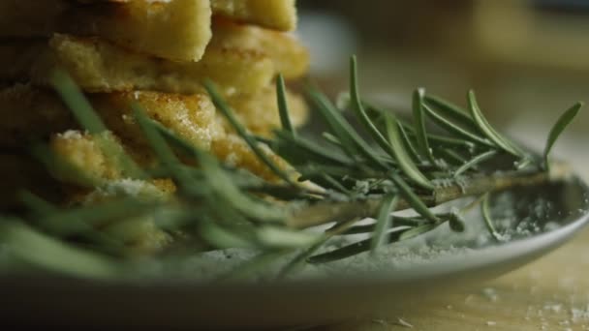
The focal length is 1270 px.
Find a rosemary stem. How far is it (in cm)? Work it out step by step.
Pixel: (431, 200)
Edges: (286, 222), (571, 169)
Apparent size = √((571 − 286)² + (222 − 169)²) = 290 px
Actual size ≈ 6.5 cm
Distance = focal length × actual size / apparent size = 1270 × 6.5 / 290 = 28.5 cm
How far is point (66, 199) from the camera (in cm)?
28.6
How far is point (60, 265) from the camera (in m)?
0.22
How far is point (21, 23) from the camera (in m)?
0.29
